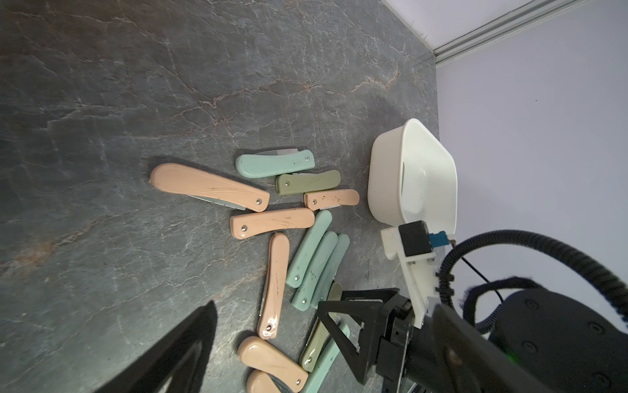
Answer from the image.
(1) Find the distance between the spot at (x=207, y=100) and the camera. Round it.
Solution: 20 centimetres
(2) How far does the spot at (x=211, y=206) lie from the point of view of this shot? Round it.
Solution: 20 centimetres
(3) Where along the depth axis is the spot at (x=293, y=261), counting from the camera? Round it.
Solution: 25 centimetres
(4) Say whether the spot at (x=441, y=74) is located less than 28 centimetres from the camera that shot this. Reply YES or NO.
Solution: NO
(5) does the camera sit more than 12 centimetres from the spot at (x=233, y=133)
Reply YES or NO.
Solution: YES
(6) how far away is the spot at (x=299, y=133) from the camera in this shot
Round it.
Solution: 27 centimetres
